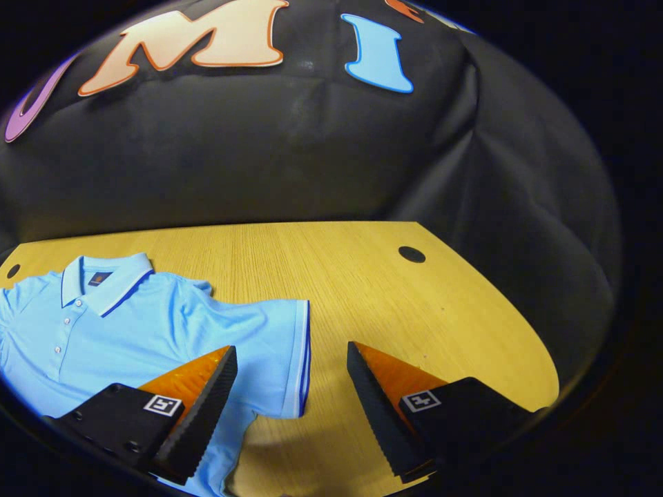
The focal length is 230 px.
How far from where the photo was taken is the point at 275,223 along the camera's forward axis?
1.245 feet

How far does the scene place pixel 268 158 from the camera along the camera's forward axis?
320 millimetres

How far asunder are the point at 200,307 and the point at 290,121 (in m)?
0.330

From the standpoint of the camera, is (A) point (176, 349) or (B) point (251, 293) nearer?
(A) point (176, 349)

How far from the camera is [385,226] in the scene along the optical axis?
45.1 centimetres

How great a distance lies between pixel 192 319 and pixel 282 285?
0.361ft

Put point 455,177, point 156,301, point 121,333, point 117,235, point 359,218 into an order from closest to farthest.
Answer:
point 121,333 < point 156,301 < point 117,235 < point 359,218 < point 455,177

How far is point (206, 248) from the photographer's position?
279 mm

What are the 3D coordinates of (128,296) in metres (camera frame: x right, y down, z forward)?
(-0.232, 0.064, 0.169)

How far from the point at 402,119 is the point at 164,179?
46.9 centimetres

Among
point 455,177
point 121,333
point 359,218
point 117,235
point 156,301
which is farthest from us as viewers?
point 455,177

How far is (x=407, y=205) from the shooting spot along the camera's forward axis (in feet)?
1.775

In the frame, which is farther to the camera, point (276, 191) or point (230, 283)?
point (276, 191)

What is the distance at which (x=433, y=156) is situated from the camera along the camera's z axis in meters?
0.479

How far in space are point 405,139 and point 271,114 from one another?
0.941 feet

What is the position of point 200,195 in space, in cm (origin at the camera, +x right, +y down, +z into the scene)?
(-21.0, -10.3, 30.5)

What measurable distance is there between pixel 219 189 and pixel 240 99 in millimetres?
176

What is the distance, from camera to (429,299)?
26.5 cm

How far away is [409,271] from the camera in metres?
0.317

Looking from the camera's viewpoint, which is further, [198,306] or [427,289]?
[427,289]

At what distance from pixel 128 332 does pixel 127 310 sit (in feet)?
0.128

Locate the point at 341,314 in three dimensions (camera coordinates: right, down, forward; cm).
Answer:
(1.2, 7.8, 22.1)

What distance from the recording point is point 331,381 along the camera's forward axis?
0.151 meters
